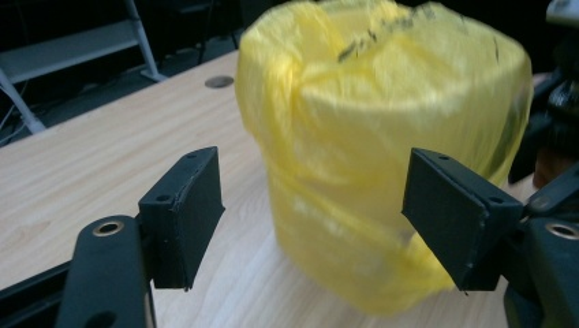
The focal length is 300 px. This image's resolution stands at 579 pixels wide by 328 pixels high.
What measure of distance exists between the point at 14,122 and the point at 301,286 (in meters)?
2.085

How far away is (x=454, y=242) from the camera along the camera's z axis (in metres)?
0.072

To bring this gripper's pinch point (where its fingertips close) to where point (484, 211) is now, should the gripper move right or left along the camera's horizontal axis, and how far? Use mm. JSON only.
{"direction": "right", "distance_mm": 31}

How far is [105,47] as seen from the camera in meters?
1.732

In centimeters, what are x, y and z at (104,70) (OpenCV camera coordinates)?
(-122.1, -61.8, 194.9)

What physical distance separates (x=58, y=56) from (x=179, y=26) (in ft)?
2.745

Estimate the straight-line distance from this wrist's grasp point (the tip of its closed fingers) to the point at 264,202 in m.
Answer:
0.178

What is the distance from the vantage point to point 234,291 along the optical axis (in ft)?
0.718

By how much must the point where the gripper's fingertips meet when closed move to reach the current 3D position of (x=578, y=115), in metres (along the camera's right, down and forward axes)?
(0.144, -0.032, 0.044)

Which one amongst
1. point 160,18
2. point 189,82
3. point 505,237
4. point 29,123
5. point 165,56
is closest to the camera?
point 505,237

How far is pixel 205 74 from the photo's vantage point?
51.9 centimetres

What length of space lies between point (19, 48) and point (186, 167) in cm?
201.9

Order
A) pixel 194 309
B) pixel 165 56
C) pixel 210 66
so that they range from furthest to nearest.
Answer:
pixel 165 56
pixel 210 66
pixel 194 309

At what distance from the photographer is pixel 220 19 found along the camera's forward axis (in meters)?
2.257

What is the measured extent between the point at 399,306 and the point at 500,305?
7.4 cm

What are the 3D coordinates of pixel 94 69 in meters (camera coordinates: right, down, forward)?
(-1.253, -0.612, 1.901)

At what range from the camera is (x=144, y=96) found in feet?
1.517

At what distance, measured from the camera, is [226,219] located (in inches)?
10.67

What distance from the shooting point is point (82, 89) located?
1.891 meters

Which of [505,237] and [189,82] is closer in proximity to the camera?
[505,237]

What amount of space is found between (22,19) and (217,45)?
3.923 ft

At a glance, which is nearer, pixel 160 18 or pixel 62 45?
pixel 62 45

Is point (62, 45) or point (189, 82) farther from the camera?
point (62, 45)

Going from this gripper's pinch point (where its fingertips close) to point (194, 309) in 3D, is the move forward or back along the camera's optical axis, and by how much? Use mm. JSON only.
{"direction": "forward", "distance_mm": 97}

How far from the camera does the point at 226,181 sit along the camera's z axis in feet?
1.017

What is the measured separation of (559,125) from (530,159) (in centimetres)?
2.7

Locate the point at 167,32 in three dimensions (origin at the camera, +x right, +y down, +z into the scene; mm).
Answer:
(-863, -937, 2098)
